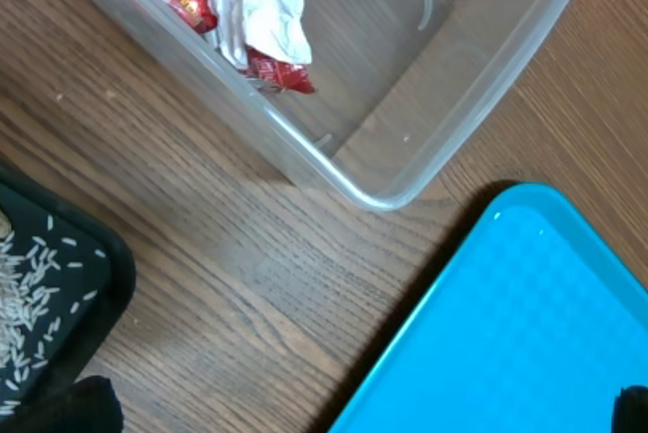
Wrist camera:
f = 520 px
Q1. fingertips to the black tray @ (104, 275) under 0.09 m? (yes/no)
A1. No

